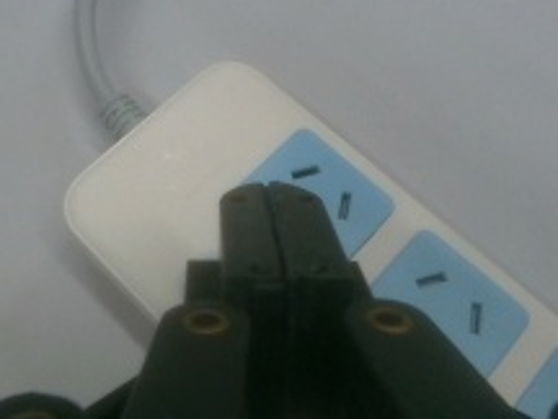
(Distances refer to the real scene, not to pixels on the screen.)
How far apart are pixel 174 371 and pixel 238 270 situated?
0.024 m

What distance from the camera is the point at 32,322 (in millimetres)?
159

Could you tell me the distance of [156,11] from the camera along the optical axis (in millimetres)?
203

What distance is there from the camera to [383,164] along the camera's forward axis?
0.631 feet

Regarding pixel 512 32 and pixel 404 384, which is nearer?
pixel 404 384

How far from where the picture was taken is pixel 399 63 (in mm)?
208

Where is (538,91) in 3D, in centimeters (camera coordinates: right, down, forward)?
(9.2, -4.2, 21.0)

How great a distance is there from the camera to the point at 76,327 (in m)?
0.161

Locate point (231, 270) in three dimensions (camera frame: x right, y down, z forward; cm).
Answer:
(-0.7, 0.9, 8.4)

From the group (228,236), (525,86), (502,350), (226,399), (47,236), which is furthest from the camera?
(525,86)

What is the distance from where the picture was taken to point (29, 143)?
178 mm

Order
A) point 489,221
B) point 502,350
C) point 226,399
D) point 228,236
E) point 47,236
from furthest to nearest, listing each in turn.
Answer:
1. point 489,221
2. point 47,236
3. point 502,350
4. point 228,236
5. point 226,399

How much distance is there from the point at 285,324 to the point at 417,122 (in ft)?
0.441

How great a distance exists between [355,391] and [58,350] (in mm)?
115

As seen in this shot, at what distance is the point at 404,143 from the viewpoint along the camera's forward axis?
19.6 centimetres

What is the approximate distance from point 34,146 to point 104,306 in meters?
0.059

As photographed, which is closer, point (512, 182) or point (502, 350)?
point (502, 350)

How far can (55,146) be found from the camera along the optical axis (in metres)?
0.179

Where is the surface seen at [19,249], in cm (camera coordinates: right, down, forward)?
(-8.0, 1.2, 16.6)

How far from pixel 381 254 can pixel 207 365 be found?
0.091m

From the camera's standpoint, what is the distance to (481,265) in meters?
0.151

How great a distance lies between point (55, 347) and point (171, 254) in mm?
50

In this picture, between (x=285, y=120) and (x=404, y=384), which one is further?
(x=285, y=120)
